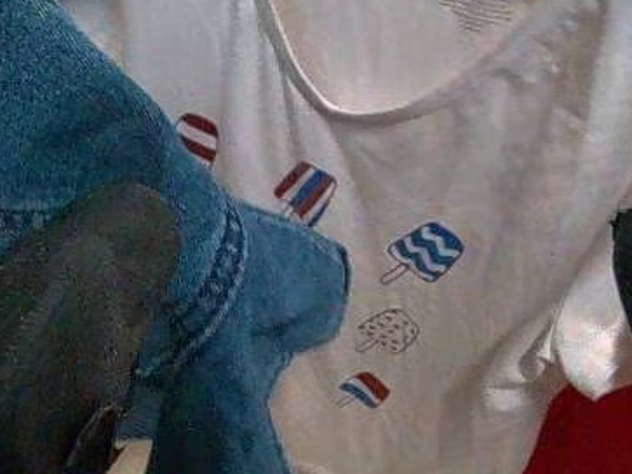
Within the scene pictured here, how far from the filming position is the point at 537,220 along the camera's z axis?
1.145 ft

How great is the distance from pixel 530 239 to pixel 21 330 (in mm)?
322

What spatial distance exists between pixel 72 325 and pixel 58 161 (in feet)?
0.28

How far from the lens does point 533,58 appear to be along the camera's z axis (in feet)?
0.99

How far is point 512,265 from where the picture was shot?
0.38 m

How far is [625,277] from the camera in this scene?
97 millimetres

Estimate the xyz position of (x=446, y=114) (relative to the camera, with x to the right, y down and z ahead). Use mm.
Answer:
(64, -60, 345)

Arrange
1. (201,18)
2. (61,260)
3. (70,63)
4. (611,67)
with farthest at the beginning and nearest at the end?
(201,18) → (611,67) → (70,63) → (61,260)

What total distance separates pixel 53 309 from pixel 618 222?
0.08m

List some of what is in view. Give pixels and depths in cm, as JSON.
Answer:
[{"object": "T-shirt", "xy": [467, 101], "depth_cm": 33.4}]

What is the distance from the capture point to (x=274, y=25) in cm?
37.0

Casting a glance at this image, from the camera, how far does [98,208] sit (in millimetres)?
92

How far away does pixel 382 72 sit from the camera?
0.36 metres

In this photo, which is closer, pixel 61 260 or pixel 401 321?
pixel 61 260

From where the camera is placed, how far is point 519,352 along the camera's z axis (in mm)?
401

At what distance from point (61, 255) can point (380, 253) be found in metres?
0.35

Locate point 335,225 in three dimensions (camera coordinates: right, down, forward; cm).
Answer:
(1.2, -0.7, 42.3)
